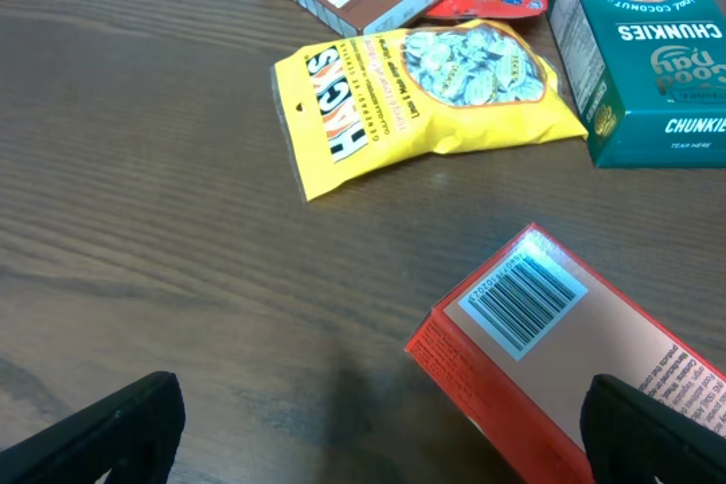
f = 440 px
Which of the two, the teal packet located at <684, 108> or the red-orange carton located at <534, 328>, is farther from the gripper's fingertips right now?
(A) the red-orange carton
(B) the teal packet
B
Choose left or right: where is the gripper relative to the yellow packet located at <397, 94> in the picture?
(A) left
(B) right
A
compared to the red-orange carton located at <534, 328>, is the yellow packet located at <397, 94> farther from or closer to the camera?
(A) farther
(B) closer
A
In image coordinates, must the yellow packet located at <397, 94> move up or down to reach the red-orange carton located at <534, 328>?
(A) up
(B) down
B
